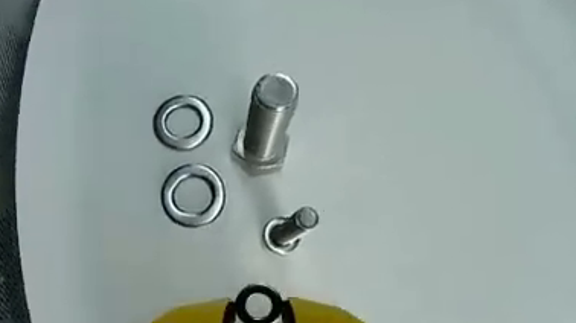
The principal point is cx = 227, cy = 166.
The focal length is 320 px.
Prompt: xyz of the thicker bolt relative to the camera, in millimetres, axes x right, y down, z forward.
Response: (8, -16, 139)

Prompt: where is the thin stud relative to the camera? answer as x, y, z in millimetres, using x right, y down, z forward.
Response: (18, 29, 131)

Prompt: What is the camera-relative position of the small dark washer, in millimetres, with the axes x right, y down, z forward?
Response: (5, 78, 161)

